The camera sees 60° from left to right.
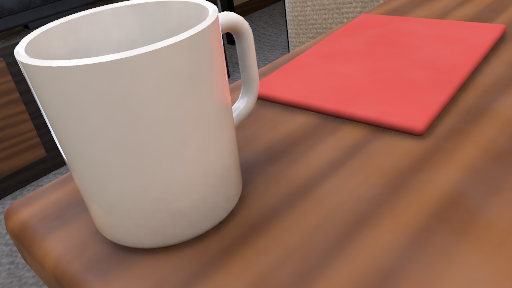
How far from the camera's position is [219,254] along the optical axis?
211 millimetres

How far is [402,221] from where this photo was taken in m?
0.214

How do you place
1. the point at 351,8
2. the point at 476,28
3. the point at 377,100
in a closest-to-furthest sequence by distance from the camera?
the point at 377,100, the point at 476,28, the point at 351,8

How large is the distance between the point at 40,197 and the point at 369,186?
195 mm

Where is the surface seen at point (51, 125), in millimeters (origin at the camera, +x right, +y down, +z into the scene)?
(-88, -8, 192)

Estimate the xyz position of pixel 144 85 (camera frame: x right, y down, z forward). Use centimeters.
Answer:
(-4.3, -2.3, 17.1)

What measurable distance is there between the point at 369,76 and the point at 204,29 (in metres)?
0.188

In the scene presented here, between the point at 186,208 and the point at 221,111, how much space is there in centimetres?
4.8

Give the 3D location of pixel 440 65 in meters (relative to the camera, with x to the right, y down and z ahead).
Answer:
(0.140, -0.059, 0.337)

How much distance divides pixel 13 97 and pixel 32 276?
64.6 centimetres

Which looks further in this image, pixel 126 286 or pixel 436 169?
pixel 436 169

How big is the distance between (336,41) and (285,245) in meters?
0.251

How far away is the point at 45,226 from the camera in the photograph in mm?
247

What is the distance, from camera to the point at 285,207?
0.767 feet

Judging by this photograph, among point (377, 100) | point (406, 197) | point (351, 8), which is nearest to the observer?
point (406, 197)

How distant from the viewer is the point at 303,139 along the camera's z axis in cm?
28.8

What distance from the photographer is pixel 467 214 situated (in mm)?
212

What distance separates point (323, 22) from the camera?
4.899 ft

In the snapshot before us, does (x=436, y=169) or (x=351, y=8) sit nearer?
(x=436, y=169)

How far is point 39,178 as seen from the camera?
1721 mm

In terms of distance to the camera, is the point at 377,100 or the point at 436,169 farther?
the point at 377,100

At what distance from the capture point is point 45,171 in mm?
1729

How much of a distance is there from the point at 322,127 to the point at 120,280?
160 millimetres
